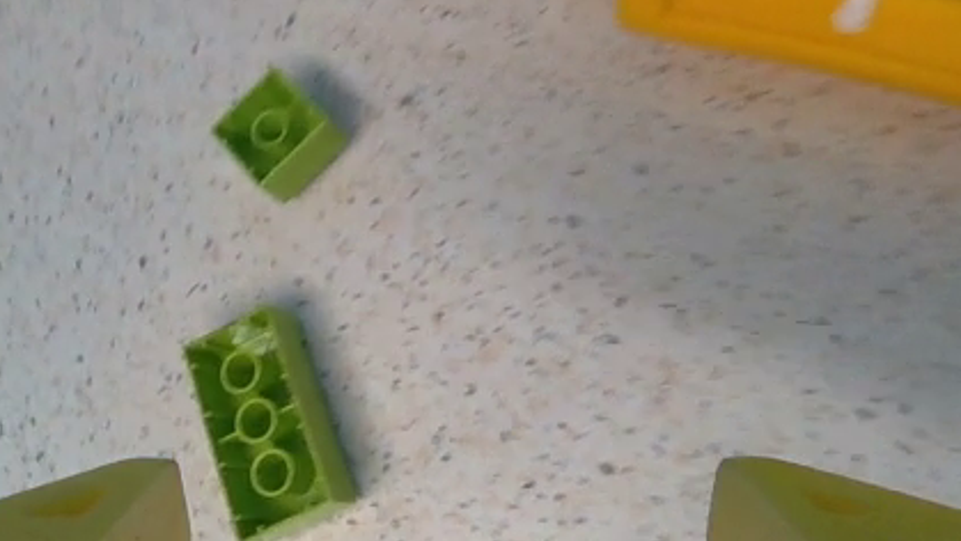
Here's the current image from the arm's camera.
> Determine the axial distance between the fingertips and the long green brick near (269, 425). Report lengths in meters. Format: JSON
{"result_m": 0.144}
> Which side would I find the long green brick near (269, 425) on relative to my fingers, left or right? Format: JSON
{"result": "left"}
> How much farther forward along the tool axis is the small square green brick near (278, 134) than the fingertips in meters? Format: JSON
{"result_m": 0.215}
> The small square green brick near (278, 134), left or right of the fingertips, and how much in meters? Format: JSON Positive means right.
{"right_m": -0.055}
